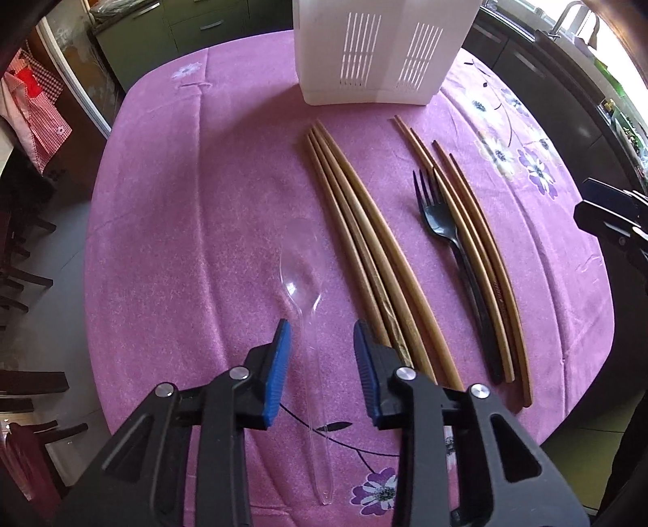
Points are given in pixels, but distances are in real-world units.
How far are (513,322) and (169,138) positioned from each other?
0.326 meters

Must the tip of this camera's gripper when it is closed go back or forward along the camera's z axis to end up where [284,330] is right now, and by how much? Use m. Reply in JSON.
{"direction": "back", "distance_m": 0.024}

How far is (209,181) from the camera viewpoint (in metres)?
0.164

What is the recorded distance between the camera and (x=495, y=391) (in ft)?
0.432

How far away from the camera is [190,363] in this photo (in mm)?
131

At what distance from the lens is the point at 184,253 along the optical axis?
14.9 centimetres

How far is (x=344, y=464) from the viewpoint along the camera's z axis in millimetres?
118

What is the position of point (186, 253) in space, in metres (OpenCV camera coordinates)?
(-0.090, -0.008, 0.149)

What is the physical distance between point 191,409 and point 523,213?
27.5 cm

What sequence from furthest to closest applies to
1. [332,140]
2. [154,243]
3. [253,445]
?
[332,140], [154,243], [253,445]

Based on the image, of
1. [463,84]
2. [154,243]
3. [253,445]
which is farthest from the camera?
[463,84]

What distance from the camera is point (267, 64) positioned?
21.1cm

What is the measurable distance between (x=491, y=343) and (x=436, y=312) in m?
0.053

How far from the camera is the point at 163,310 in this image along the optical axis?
0.138 meters

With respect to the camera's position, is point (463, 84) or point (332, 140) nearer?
point (332, 140)

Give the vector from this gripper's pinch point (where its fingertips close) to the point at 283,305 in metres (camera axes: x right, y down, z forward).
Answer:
(-0.022, -0.012, 0.013)

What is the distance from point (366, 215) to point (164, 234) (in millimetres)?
143

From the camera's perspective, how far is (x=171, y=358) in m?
0.131

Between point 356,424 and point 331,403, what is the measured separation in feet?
0.068

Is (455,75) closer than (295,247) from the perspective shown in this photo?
No

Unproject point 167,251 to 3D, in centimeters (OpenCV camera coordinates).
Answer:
(-10.6, -1.0, 14.9)

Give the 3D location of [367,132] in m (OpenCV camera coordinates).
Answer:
(0.039, -0.110, 0.183)

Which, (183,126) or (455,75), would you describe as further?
(455,75)

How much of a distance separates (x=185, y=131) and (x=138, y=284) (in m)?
0.141

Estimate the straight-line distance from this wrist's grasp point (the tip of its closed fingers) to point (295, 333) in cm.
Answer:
1.8

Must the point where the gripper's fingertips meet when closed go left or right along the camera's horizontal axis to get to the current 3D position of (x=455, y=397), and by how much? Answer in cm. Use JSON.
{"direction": "right", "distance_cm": 4.6}

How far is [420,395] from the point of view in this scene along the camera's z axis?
2.53 inches
